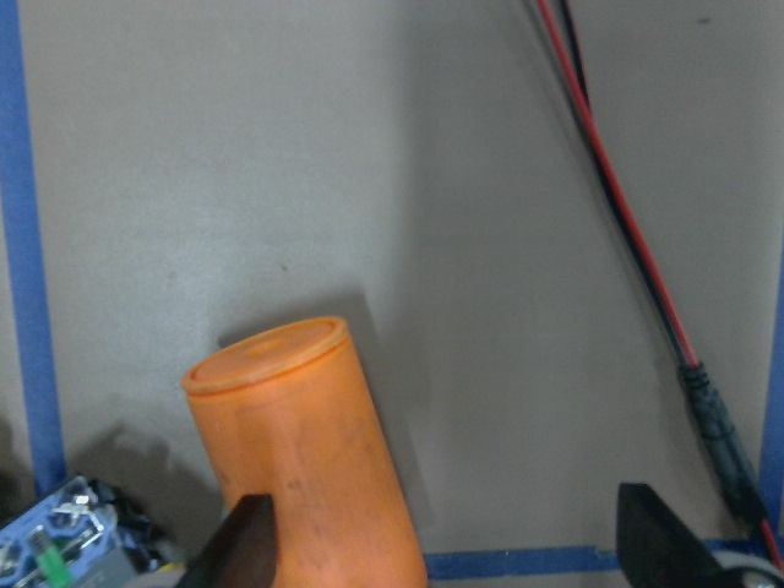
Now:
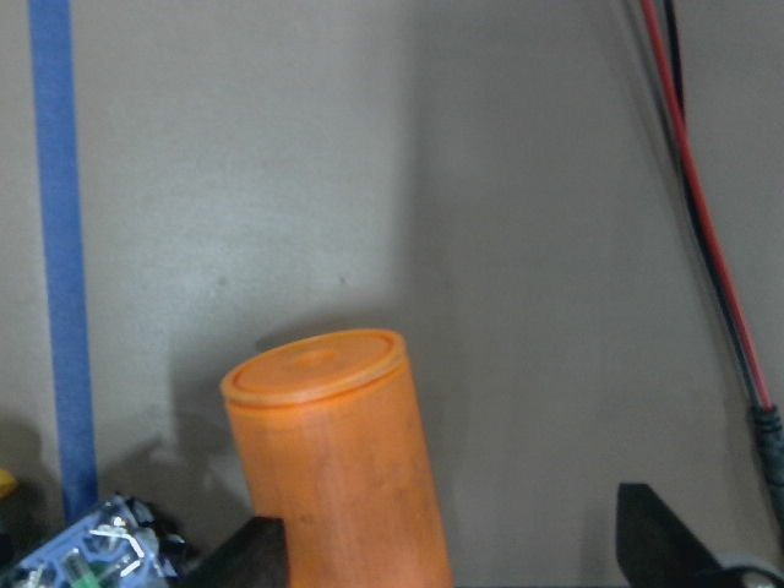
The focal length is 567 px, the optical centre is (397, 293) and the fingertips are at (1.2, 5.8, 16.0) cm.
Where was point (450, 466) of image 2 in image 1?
[406, 431]
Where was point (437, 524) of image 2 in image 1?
[396, 484]
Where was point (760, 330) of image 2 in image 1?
[680, 293]
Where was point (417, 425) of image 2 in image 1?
[366, 394]
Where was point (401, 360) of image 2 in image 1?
[344, 336]
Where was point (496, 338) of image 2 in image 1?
[434, 312]
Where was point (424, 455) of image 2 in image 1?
[376, 422]
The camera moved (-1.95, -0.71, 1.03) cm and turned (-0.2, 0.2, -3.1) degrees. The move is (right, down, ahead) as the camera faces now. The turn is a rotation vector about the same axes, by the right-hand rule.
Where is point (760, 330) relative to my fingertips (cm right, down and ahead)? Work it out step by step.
Match in image 1: (680, 293)
Lens distortion: small
With the camera's turn undone = (680, 293) rotated by (0.2, -0.2, 3.1) degrees = (677, 306)
Shift in x = 677 − 760 = -83 px
Pixels from centre = 677 − 397 = 280 px
Depth = (focal length × move right − pixels from centre × move ahead) / shift = (567 × (-1.95) − 280 × 1.03) / (-83) = (-1105.65 − 288.4) / (-83) = -1394.05 / (-83) = 16.8 cm
Right of the camera = (x − centre x) × depth / focal length = (760 − 397) × 16.8 / 567 = 10.8 cm
Down from the camera = (y − centre y) × depth / focal length = (330 − 293) × 16.8 / 567 = 1.1 cm
From the fingertips = (right, down, depth) − fingertips = (10.8, 1.1, 16.8) − (1.2, 5.8, 16.0) = (9.6, -4.7, 0.8) cm
Between the fingers? no
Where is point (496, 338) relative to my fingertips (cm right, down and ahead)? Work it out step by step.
Match in image 1: (434, 312)
Lens distortion: small
With the camera's turn undone = (434, 312) rotated by (0.2, -0.2, 3.1) degrees = (431, 312)
Shift in x = 431 − 496 = -65 px
Pixels from centre = 431 − 397 = 34 px
Depth = (focal length × move right − pixels from centre × move ahead) / shift = (567 × (-1.95) − 34 × 1.03) / (-65) = (-1105.65 − 35.02) / (-65) = -1140.67 / (-65) = 17.5 cm
Right of the camera = (x − centre x) × depth / focal length = (496 − 397) × 17.5 / 567 = 3.1 cm
Down from the camera = (y − centre y) × depth / focal length = (338 − 293) × 17.5 / 567 = 1.4 cm
From the fingertips = (right, down, depth) − fingertips = (3.1, 1.4, 17.5) − (1.2, 5.8, 16.0) = (1.9, -4.4, 1.5) cm
Between the fingers? no
